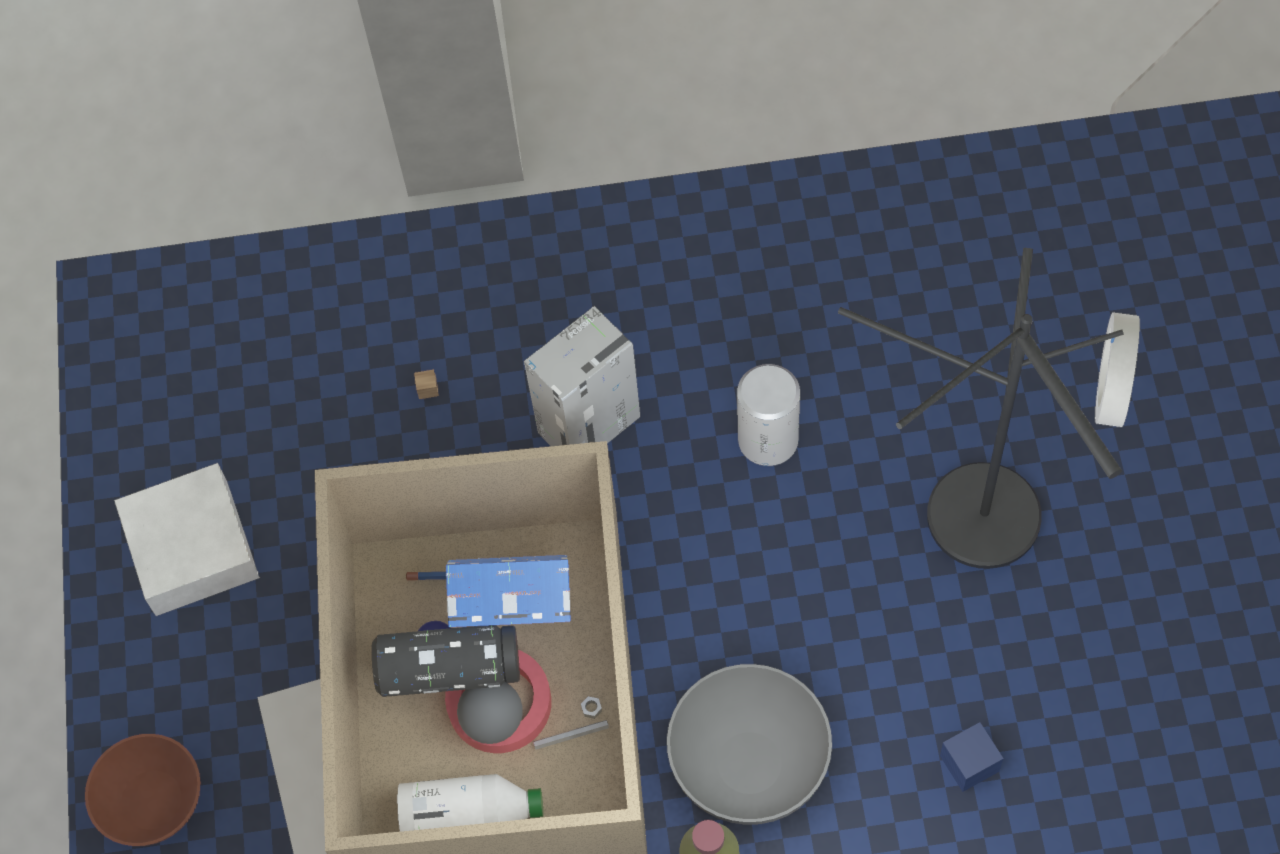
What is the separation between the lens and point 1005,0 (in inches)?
153.46

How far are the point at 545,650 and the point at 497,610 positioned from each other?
13.5cm

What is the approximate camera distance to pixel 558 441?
97.59 inches

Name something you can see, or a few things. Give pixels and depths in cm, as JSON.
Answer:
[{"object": "jar", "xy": [445, 660], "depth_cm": 226.6}, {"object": "nut", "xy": [588, 702], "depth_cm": 237.7}]

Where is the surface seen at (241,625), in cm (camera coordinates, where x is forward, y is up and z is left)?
(244.4, -21.3, 42.7)

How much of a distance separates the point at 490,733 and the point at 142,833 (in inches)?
14.85

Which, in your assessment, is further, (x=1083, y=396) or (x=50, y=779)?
(x=50, y=779)

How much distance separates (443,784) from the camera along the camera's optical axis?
90.16 inches

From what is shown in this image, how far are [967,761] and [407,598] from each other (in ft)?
2.03

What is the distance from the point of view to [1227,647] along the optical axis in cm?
238.1

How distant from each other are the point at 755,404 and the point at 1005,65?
64.34 inches

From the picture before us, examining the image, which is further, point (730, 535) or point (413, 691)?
point (730, 535)

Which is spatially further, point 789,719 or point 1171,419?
point 1171,419

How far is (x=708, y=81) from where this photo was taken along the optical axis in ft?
12.64

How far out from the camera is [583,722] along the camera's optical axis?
237.4 cm

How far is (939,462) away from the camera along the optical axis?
2490 millimetres

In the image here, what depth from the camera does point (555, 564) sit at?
7.532 ft

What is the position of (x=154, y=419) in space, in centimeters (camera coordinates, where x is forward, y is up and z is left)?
(255.9, 0.8, 54.5)
